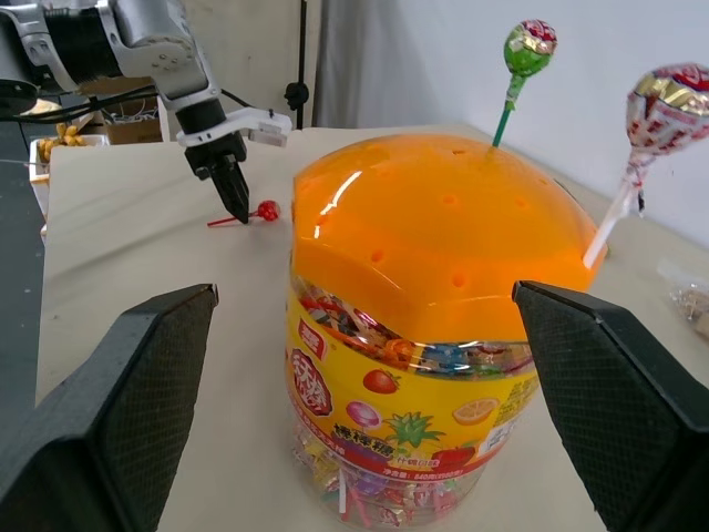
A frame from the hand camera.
Along the viewing direction, how far away is the spot at (544, 353) (inches)? Format: JSON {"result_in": 3.5}
Please report the distance between the lens and the spot at (535, 343). In inches, please. Format: JSON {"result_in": 3.7}
What's the z-distance of the spot at (399, 441) from the camera (inches)? Format: JSON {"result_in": 7.7}
What is the distance between the camera and the spot at (305, 224) (inches)? Format: JSON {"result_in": 7.1}
Which is farther out, the spot at (543, 326) or the spot at (523, 28)? Format: JSON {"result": "spot at (523, 28)"}
depth of the spot at (435, 468)
In inches, please. Format: JSON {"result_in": 8.2}
